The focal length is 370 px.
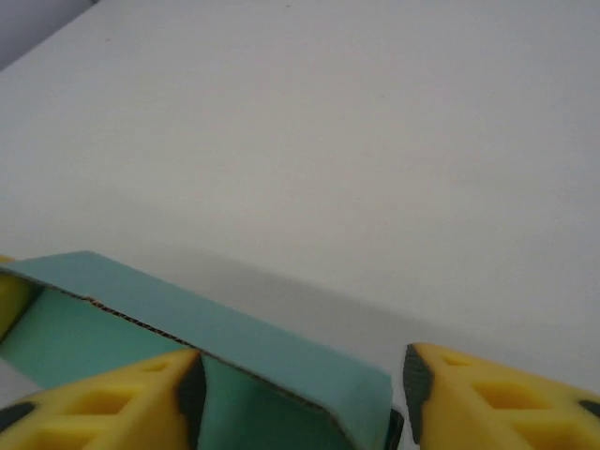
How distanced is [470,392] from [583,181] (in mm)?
261

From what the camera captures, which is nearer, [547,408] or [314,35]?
[547,408]

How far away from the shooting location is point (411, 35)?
0.418m

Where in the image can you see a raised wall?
[234, 328]

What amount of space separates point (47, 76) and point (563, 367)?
0.709 meters

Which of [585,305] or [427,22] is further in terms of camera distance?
[427,22]

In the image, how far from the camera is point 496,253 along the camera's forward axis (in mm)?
237

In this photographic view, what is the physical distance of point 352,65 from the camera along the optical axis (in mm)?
403

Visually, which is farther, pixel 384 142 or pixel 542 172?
pixel 384 142

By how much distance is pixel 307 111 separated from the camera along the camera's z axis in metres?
0.369

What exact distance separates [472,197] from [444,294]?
8.3cm

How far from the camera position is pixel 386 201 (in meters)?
0.281

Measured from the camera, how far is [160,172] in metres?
0.355

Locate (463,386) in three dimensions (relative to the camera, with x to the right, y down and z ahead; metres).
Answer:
(0.030, 0.031, 0.068)

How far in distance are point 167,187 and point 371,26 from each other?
31.5cm

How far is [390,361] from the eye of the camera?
0.688ft

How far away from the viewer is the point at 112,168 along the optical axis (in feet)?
1.232

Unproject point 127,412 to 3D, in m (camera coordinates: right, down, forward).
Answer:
(-0.030, 0.032, 0.061)
